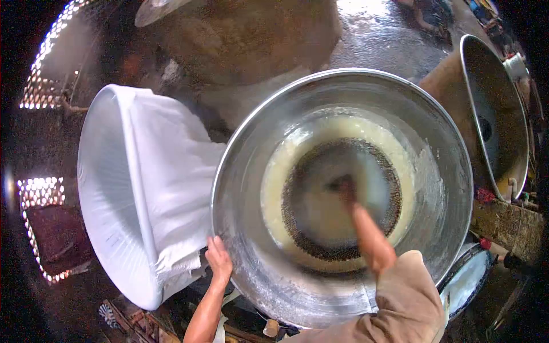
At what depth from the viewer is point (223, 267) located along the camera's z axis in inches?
15.78

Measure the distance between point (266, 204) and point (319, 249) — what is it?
0.325 m

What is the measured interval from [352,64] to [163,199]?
4.318 feet

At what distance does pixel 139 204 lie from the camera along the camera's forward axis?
28.3 cm

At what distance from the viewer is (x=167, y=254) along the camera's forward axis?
0.329 meters

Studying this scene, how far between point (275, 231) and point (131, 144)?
0.673 metres

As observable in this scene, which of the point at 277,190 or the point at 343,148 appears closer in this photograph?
the point at 343,148

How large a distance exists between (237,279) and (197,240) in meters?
0.164

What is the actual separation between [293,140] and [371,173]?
0.380 metres

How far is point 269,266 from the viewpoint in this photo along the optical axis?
62.3cm

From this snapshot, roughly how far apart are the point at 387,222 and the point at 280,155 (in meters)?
0.582

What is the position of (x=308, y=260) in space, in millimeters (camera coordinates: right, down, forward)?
(124, 391, 717)

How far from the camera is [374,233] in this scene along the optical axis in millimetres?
400

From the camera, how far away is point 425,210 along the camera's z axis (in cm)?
54.4

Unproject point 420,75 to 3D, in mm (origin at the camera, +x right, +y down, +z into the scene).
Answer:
(1071, -754, 866)

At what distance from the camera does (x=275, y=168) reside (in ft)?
2.610

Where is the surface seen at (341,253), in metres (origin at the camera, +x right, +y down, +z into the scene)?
(0.280, 0.368, 0.716)

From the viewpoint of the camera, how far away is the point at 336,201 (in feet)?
2.386

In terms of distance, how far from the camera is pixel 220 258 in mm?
404
